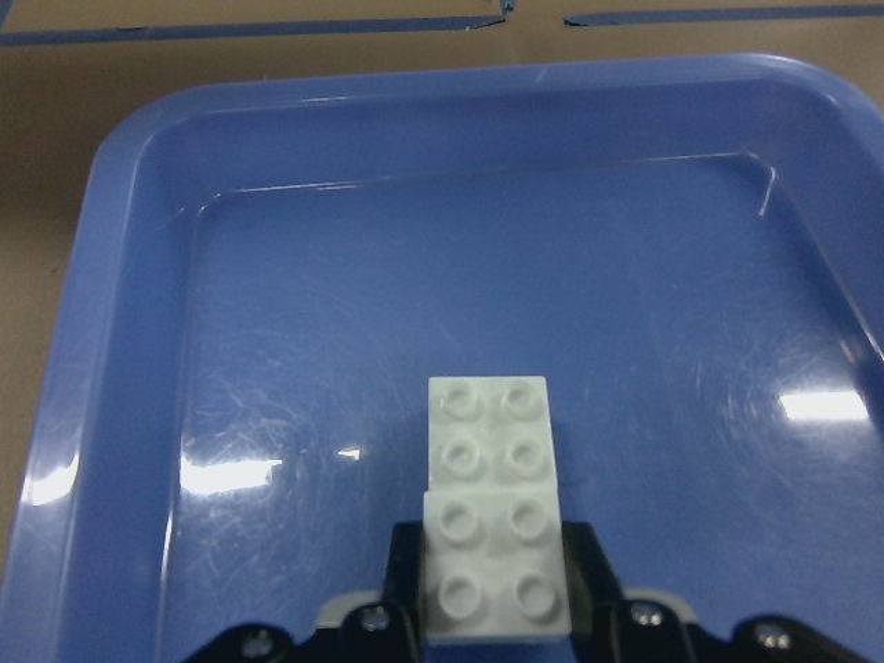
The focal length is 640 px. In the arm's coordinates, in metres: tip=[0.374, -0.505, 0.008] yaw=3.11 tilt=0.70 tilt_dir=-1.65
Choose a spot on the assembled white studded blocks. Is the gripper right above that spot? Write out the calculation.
Assembled white studded blocks: at (488, 442)
Going straight down, the gripper lands at: (493, 567)
Error right in the picture ≈ -0.001 m
Error up in the picture ≈ 0.027 m
Picture right, in the arm's axes = (cos(yaw), sin(yaw)) = (cos(3.11), sin(3.11)) = (-1.000, 0.032)
Picture up, in the arm's axes = (-sin(yaw), cos(yaw)) = (-0.032, -1.000)
Move = error right × picture right + error up × picture up = -0.001 × (-1.000, 0.032) + 0.027 × (-0.032, -1.000) = (0.000, -0.027) m
New position = tip + move = (0.374, -0.505) + (0.000, -0.027) = (0.374, -0.532) m
Length of the move = √(0.000² + (-0.027)²) = 0.027 m
Lined up (within 0.02 m)? 0.027 ≥ 0.02, so no
